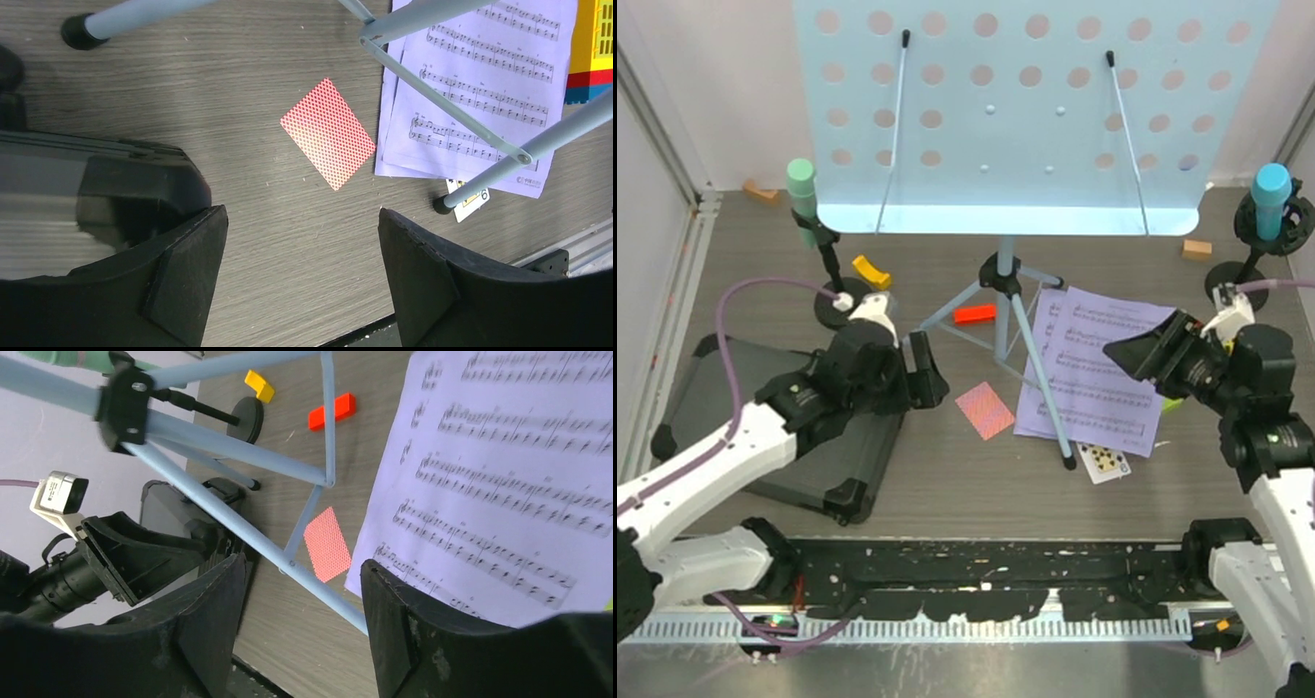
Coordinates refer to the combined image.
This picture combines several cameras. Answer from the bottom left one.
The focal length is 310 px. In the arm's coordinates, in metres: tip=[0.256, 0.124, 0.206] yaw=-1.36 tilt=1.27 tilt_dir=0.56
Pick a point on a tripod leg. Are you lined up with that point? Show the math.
Tripod leg: pixel (238, 452)
Spot straight below the gripper: (456, 577)
Error right in the picture ~ -0.120 m
Error up in the picture ~ 0.109 m
Picture right, in the arm's axes = (cos(yaw), sin(yaw)) = (cos(-1.36), sin(-1.36)) = (0.209, -0.978)
Picture up, in the arm's axes = (-sin(yaw), cos(yaw)) = (0.978, 0.209)
Move = error right * picture right + error up * picture up = -0.120 * (0.209, -0.978) + 0.109 * (0.978, 0.209) = (0.082, 0.140) m
Goal = tip + move = (0.256, 0.124) + (0.082, 0.140) = (0.338, 0.264) m
Distance to move = sqrt(0.082**2 + 0.140**2) = 0.162 m
Lined up (within 0.02 m)? 0.162 >= 0.02, so no
